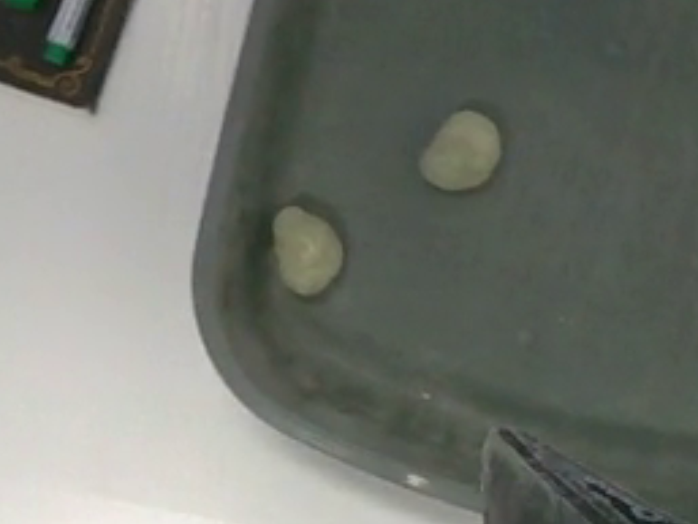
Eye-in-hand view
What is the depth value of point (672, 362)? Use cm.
43.2 centimeters

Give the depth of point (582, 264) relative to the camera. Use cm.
43.3 centimeters

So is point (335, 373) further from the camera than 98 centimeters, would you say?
no

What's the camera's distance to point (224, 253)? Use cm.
38.5 centimeters

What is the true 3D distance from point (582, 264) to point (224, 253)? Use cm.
14.5 centimeters

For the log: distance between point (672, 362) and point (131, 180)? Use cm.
22.9 centimeters

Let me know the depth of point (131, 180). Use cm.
43.8 centimeters

